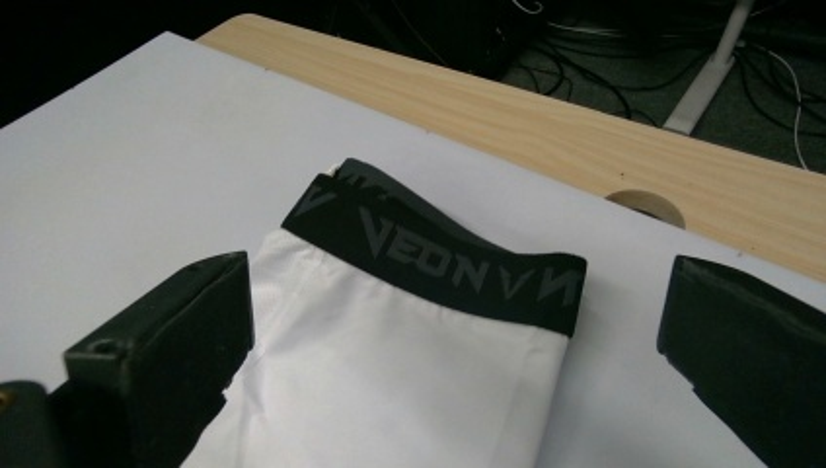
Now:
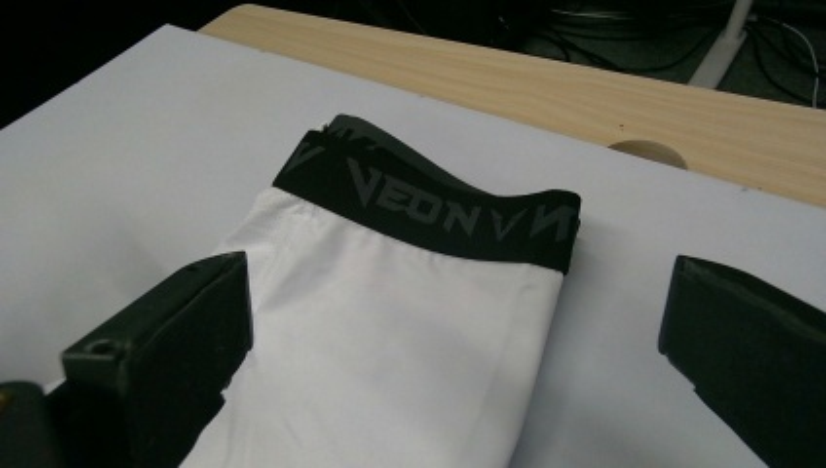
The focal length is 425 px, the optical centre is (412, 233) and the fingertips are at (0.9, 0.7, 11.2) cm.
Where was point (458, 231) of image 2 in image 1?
[466, 286]
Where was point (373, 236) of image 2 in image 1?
[382, 287]
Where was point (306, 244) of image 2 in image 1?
[316, 291]
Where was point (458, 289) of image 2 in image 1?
[466, 347]
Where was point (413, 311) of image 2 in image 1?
[420, 362]
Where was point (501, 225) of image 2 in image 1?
[509, 283]
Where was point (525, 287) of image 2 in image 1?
[531, 350]
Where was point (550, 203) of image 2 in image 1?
[558, 267]
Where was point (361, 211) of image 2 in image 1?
[371, 261]
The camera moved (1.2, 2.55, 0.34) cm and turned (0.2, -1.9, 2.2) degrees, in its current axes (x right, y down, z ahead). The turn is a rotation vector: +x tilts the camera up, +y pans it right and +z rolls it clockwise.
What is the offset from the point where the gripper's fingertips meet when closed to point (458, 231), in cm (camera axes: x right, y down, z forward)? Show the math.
Match in image 1: (466, 286)
Lens distortion: small
Without the rotation = (466, 286) rotated by (-0.2, 1.9, -2.2) degrees = (482, 285)
Shift in y = 285 - 231 = 54 px
Pixels from centre = 285 - 233 = 52 px
Depth = (focal length * move down - pixels from centre * move ahead) / shift = (425 * 2.55 - 52 * 0.34) / 54 = (1083.75 - 17.68) / 54 = 1066.07 / 54 = 19.7 cm
Right of the camera = (x - centre x) * depth / focal length = (458 - 412) * 19.7 / 425 = 2.1 cm
Down from the camera = (y - centre y) * depth / focal length = (231 - 233) * 19.7 / 425 = -0.1 cm
Offset = (right, down, depth) - fingertips = (2.1, -0.1, 19.7) - (0.9, 0.7, 11.2) = (1.2, -0.8, 8.5) cm
Between the fingers? no
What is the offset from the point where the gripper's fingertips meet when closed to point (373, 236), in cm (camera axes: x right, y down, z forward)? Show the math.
Match in image 1: (382, 287)
Lens distortion: small
Without the rotation = (382, 287) rotated by (-0.2, 1.9, -2.2) degrees = (398, 289)
Shift in y = 289 - 236 = 53 px
Pixels from centre = 289 - 233 = 56 px
Depth = (focal length * move down - pixels from centre * move ahead) / shift = (425 * 2.55 - 56 * 0.34) / 53 = (1083.75 - 19.04) / 53 = 1064.71 / 53 = 20.1 cm
Right of the camera = (x - centre x) * depth / focal length = (373 - 412) * 20.1 / 425 = -1.8 cm
Down from the camera = (y - centre y) * depth / focal length = (236 - 233) * 20.1 / 425 = 0.1 cm
Offset = (right, down, depth) - fingertips = (-1.8, 0.1, 20.1) - (0.9, 0.7, 11.2) = (-2.7, -0.6, 8.9) cm
Between the fingers? no
